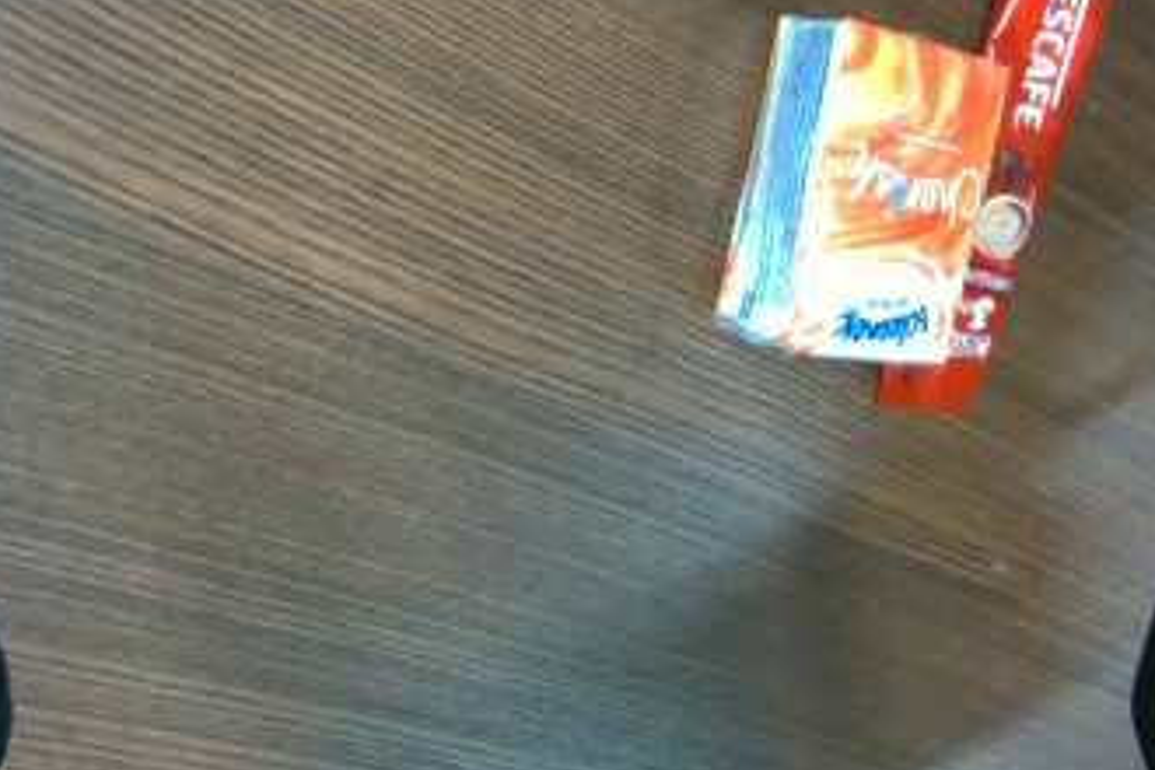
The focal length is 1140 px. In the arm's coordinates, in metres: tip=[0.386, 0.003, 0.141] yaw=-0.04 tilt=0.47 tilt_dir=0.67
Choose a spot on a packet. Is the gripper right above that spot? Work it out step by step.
Packet: at (876, 124)
Where the gripper would land: (302, 302)
Error right in the picture ~ 0.120 m
Error up in the picture ~ 0.038 m
Picture right, in the arm's axes = (cos(yaw), sin(yaw)) = (cos(-0.04), sin(-0.04)) = (0.999, -0.040)
Picture up, in the arm's axes = (-sin(yaw), cos(yaw)) = (0.040, 0.999)
Move = error right * picture right + error up * picture up = 0.120 * (0.999, -0.040) + 0.038 * (0.040, 0.999) = (0.121, 0.033) m
New position = tip + move = (0.386, 0.003) + (0.121, 0.033) = (0.507, 0.036) m
Distance to move = sqrt(0.121**2 + 0.033**2) = 0.125 m
Lined up (within 0.02 m)? 0.125 >= 0.02, so no
